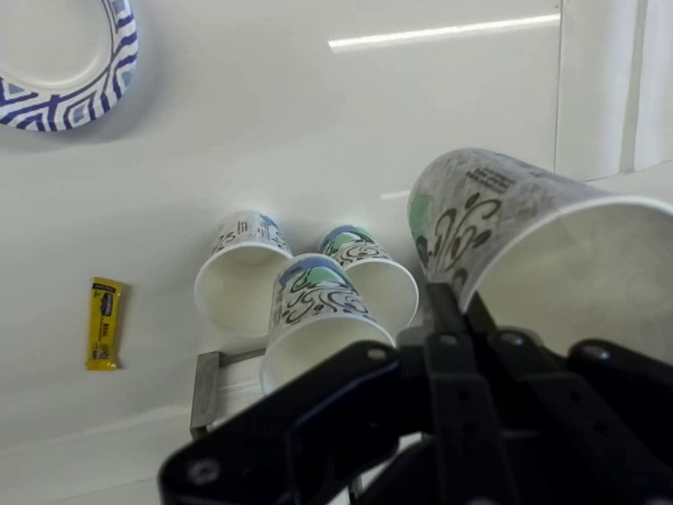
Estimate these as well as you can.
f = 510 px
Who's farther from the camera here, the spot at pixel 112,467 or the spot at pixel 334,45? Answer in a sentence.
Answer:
Comparing how far the spot at pixel 112,467 and the spot at pixel 334,45 are from the camera, the farther is the spot at pixel 112,467.
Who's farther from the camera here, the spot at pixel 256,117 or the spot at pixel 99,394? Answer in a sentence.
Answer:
Comparing how far the spot at pixel 256,117 and the spot at pixel 99,394 are from the camera, the farther is the spot at pixel 99,394.
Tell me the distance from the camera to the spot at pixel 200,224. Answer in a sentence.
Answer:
The estimated depth of the spot at pixel 200,224 from the camera is 19.6 inches.
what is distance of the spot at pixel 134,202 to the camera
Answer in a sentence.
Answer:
The distance between the lens and the spot at pixel 134,202 is 18.8 inches.
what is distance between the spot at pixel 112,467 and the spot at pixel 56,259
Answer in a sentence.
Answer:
A straight line from the spot at pixel 112,467 to the spot at pixel 56,259 would be 10.9 inches long.
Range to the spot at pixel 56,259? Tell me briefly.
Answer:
The depth of the spot at pixel 56,259 is 19.3 inches.
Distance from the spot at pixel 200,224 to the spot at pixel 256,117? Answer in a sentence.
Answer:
Measured in 3D, the distance from the spot at pixel 256,117 to the spot at pixel 200,224 is 4.5 inches.
